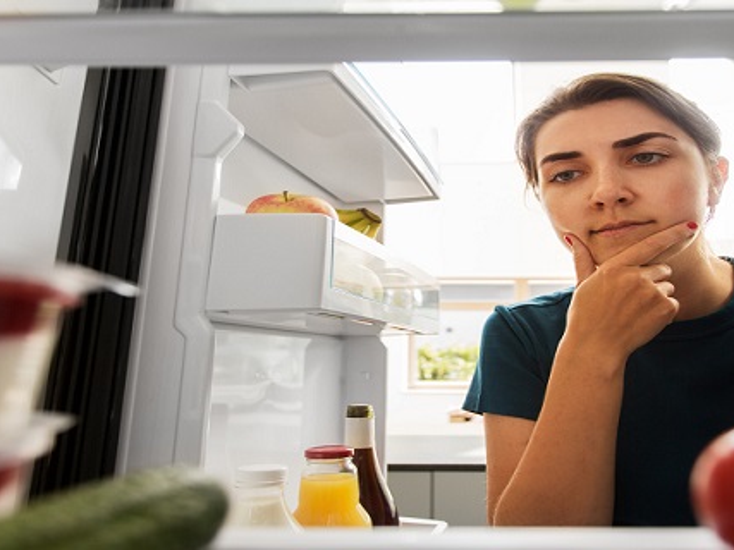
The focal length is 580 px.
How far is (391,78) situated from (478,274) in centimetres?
237

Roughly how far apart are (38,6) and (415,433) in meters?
2.66

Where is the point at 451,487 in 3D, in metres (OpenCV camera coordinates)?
(0.32, 0.79, 2.12)

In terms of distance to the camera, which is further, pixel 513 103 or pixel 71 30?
pixel 513 103

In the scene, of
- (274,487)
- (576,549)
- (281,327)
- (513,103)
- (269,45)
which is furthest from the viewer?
(513,103)

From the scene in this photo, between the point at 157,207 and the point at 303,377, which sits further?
the point at 303,377

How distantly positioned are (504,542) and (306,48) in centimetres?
25

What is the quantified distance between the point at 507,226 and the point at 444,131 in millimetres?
670

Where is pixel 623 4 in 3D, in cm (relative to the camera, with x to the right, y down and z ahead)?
(13, -14, 28)

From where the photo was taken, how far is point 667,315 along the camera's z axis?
76cm

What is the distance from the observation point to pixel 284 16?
29 centimetres

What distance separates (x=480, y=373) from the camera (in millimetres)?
976

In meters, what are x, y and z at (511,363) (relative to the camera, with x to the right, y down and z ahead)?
(0.24, 0.15, 0.92)

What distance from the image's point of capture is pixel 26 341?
0.24 metres

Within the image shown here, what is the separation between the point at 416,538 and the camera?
0.72 ft

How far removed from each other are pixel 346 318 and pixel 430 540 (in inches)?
29.7

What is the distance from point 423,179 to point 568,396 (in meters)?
0.69

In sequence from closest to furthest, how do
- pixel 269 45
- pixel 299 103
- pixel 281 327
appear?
pixel 269 45, pixel 299 103, pixel 281 327

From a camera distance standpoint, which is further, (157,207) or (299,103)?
(299,103)

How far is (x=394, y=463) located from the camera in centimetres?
221

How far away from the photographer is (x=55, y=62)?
32 cm

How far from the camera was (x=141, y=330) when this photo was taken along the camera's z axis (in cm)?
75

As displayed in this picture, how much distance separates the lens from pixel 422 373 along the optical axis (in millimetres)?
3462
